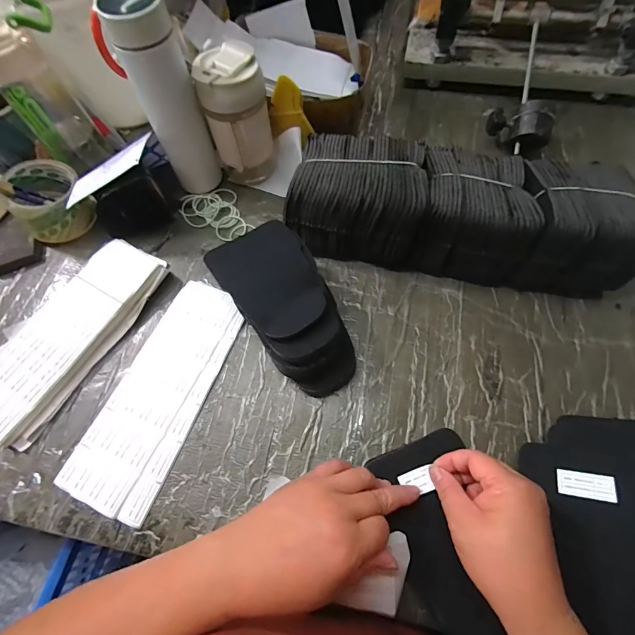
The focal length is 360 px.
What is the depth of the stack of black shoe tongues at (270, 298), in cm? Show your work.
Edges: (243, 235), (346, 385)
True size ≈ 20.7 cm
Size in pixels = √((346 - 243)² + (385 - 235)²) = 182 px
Distance = focal length · true size / size in pixels = 360 · 20.7 / 182 = 40.9 cm
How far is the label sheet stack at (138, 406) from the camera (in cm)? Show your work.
Edges: (211, 286), (94, 511)
True size ≈ 29.1 cm
Size in pixels = √((211 - 94)² + (511 - 286)²) = 254 px
Distance = focal length · true size / size in pixels = 360 · 29.1 / 254 = 41.2 cm
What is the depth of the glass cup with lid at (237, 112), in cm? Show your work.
Edges: (216, 46), (261, 181)
True size ≈ 18.9 cm
Size in pixels = √((261 - 216)² + (181 - 46)²) = 142 px
Distance = focal length · true size / size in pixels = 360 · 18.9 / 142 = 47.9 cm
